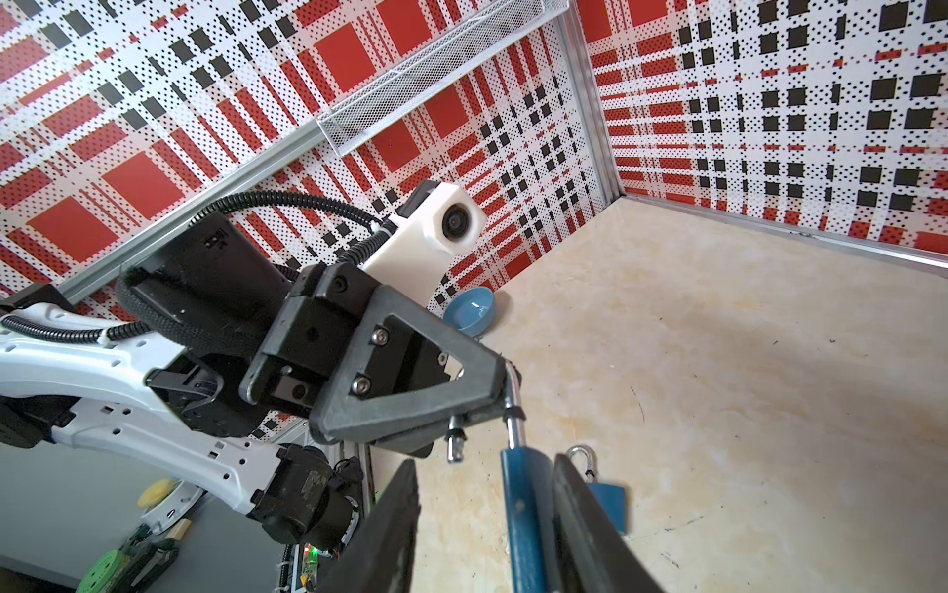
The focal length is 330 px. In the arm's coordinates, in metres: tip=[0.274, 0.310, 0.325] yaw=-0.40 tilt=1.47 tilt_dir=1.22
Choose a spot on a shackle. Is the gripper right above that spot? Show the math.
Shackle: pixel (515, 426)
Going straight down, the gripper lands: below the image
Gap right in the image ≈ 0.012 m
Gap up in the image ≈ 0.015 m
Image right, in the arm's axes = (cos(yaw), sin(yaw)) = (cos(-0.40), sin(-0.40)) = (0.921, -0.389)
Image up, in the arm's axes = (-sin(yaw), cos(yaw)) = (0.389, 0.921)
Move = gap right × image right + gap up × image up = 0.012 × (0.921, -0.389) + 0.015 × (0.389, 0.921) = (0.017, 0.009) m
Target = tip + move = (0.274, 0.310) + (0.017, 0.009) = (0.291, 0.319) m
Distance to move = √(0.017² + 0.009²) = 0.019 m
Lined up (within 0.02 m)? 0.019 < 0.02, so yes
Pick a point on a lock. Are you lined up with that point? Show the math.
Lock: pixel (524, 513)
Going straight down, the gripper lands: below the image
Gap right in the image ≈ 0.013 m
Gap up in the image ≈ -0.010 m (measured parallel to the ground, though from here the point appears above the landing spot)
Image right, in the arm's axes = (cos(yaw), sin(yaw)) = (cos(-0.40), sin(-0.40)) = (0.921, -0.389)
Image up, in the arm's axes = (-sin(yaw), cos(yaw)) = (0.389, 0.921)
Move = gap right × image right + gap up × image up = 0.013 × (0.921, -0.389) + (-0.010) × (0.389, 0.921) = (0.008, -0.014) m
Target = tip + move = (0.274, 0.310) + (0.008, -0.014) = (0.282, 0.296) m
Distance to move = √(0.008² + (-0.014)²) = 0.016 m
Lined up (within 0.02 m)? 0.016 < 0.02, so yes
